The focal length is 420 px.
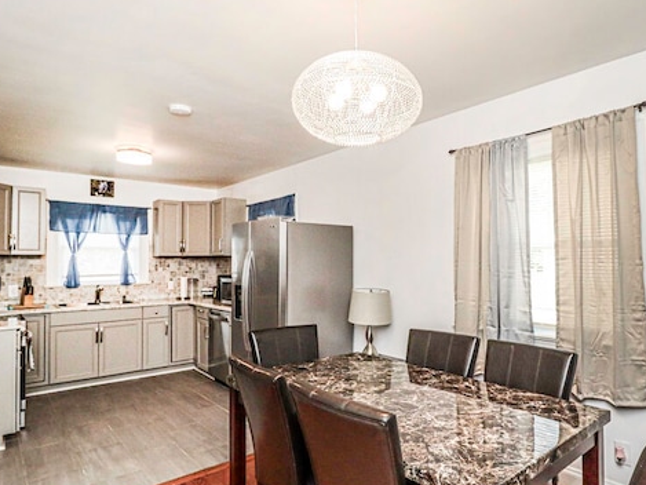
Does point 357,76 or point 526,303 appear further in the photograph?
point 526,303

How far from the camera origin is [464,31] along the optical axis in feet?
6.60

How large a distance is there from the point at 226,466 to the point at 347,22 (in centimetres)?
280

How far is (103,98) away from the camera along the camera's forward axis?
2.94 m

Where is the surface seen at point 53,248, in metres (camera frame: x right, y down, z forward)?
(-3.17, 0.08, 5.21)

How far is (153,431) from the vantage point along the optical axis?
3483 mm

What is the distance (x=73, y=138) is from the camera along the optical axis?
384cm

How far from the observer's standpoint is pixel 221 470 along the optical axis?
2804mm

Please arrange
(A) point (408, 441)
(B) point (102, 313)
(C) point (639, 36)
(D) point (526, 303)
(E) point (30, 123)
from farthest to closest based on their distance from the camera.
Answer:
(B) point (102, 313), (E) point (30, 123), (D) point (526, 303), (C) point (639, 36), (A) point (408, 441)

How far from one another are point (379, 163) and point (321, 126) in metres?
1.90

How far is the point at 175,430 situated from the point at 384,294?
206 centimetres

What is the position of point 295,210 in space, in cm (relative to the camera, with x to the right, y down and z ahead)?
(-29, -35, 467)

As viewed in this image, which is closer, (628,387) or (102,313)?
(628,387)

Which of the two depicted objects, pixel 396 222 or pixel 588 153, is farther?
pixel 396 222

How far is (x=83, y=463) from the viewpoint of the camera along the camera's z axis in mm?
2962

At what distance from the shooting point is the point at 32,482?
2715mm

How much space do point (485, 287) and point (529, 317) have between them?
328 mm

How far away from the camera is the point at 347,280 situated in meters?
3.87

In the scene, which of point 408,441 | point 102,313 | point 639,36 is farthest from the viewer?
point 102,313

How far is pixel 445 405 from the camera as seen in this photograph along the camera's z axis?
65.8 inches

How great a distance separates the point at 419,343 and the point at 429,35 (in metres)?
1.70

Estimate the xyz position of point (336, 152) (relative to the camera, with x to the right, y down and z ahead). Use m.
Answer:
(0.14, -0.87, 4.10)

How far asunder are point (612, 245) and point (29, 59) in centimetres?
330
